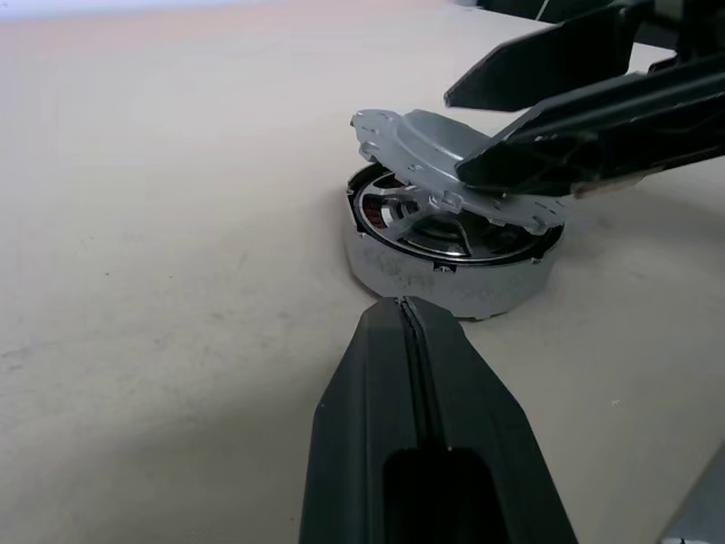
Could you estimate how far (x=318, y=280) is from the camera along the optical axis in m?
0.185

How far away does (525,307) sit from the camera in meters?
0.179

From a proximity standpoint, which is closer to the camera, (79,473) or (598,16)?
(79,473)

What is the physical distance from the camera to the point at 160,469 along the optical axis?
12.0 cm

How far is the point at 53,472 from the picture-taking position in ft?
0.390

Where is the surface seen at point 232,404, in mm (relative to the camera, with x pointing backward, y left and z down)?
(-137, 40, 40)

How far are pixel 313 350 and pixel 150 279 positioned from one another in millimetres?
76

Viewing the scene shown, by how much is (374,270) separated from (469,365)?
10.1cm

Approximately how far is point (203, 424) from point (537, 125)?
129 mm

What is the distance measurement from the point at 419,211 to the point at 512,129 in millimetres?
51

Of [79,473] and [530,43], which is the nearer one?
[79,473]

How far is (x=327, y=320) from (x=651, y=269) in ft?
0.490

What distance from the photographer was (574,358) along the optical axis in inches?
6.25

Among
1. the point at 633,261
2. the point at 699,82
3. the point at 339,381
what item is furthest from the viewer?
the point at 633,261

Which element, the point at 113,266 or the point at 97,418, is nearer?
the point at 97,418

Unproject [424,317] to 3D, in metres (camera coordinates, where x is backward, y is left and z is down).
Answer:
(-0.081, -0.011, 0.008)

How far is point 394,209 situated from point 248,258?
2.61 inches

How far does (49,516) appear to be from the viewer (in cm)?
11.1

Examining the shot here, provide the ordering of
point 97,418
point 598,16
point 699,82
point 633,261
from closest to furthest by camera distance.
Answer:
point 699,82
point 97,418
point 598,16
point 633,261

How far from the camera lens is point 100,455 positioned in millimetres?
123

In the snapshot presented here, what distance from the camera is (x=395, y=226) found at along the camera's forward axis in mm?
169

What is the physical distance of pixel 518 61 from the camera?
18.0 centimetres

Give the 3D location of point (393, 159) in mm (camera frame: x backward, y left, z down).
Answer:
(-157, -11, -41)
